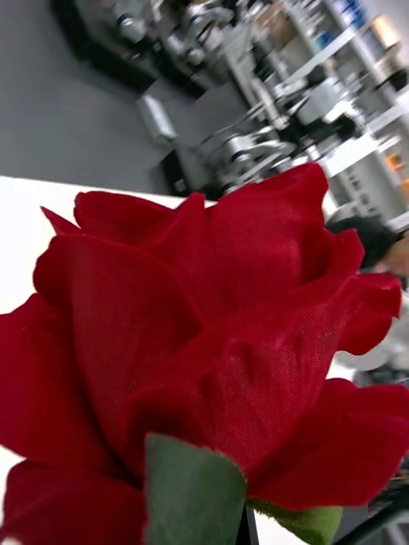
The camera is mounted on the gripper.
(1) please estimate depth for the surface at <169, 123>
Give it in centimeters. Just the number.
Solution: 273.2
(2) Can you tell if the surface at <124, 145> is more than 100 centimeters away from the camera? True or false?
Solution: True
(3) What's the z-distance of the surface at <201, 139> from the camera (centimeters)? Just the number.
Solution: 340.3
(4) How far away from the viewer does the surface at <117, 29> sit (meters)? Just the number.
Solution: 2.451
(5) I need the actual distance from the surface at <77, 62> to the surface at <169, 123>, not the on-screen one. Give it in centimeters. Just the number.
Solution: 78.6
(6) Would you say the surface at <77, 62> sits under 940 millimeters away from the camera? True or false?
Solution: False
